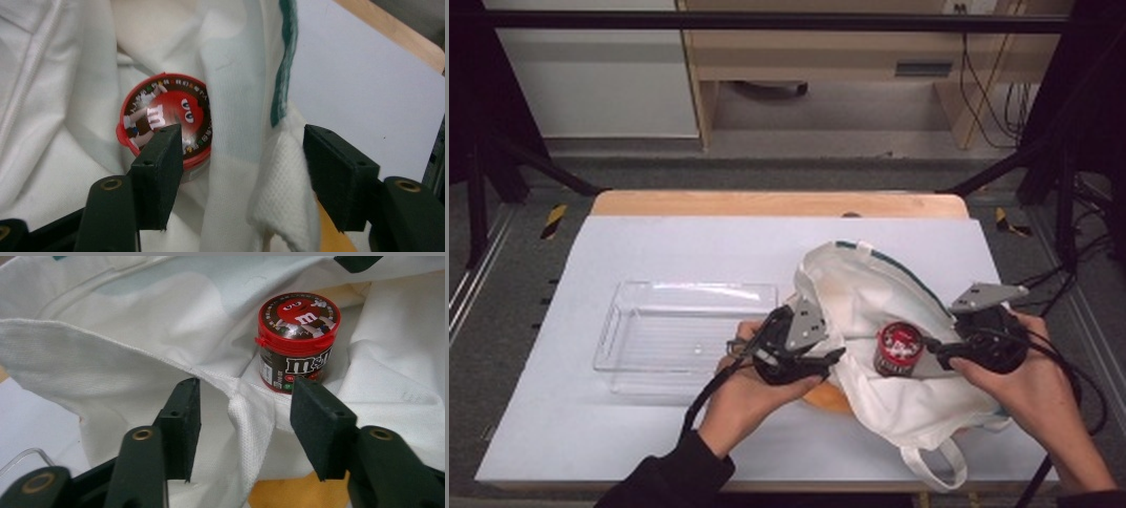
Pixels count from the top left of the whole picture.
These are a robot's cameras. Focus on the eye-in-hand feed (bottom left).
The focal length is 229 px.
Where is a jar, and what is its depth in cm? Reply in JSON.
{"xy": [298, 343], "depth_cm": 16.8}
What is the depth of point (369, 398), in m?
0.152
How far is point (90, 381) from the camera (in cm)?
12.1
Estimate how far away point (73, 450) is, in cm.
22.3
